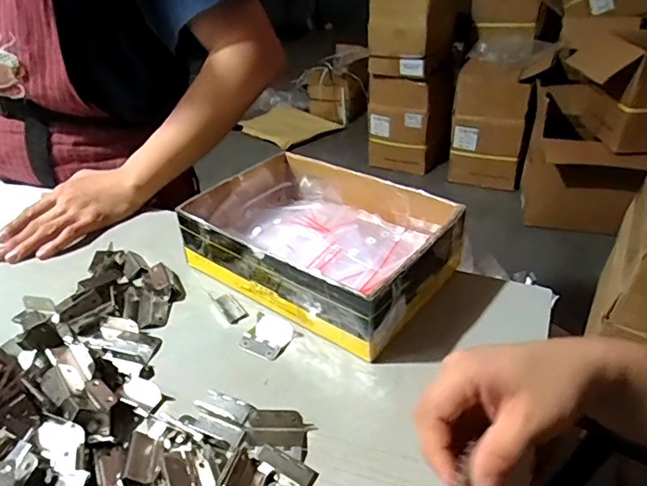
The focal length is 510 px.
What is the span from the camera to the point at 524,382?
294 millimetres

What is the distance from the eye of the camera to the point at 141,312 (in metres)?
0.50

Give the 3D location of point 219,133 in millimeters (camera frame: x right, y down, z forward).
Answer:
(-131, -138, 646)

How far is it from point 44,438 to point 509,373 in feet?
1.10

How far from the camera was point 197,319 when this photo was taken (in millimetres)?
501

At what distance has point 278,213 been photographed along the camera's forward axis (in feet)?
1.97

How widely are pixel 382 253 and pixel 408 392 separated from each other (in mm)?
143

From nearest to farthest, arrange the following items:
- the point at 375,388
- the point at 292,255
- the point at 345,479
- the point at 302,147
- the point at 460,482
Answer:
1. the point at 460,482
2. the point at 345,479
3. the point at 375,388
4. the point at 292,255
5. the point at 302,147

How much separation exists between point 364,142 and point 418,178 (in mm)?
525

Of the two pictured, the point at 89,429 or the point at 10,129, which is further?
the point at 10,129

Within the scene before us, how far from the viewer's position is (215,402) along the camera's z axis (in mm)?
416

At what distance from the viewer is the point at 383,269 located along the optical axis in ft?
1.62

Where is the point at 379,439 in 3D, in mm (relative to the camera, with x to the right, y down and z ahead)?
(42, 148, 385)

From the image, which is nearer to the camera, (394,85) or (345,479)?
(345,479)

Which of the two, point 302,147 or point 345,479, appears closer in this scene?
point 345,479

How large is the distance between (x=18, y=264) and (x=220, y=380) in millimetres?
310

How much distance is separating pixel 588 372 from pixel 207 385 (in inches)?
11.43

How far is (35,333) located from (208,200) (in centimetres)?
20.7

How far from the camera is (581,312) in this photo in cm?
185.7

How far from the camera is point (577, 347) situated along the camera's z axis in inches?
12.22

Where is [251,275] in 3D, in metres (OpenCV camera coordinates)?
(-0.069, 0.032, 0.491)

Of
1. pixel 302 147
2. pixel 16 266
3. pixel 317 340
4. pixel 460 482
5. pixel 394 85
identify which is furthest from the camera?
pixel 302 147

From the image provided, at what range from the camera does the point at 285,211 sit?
0.60 metres
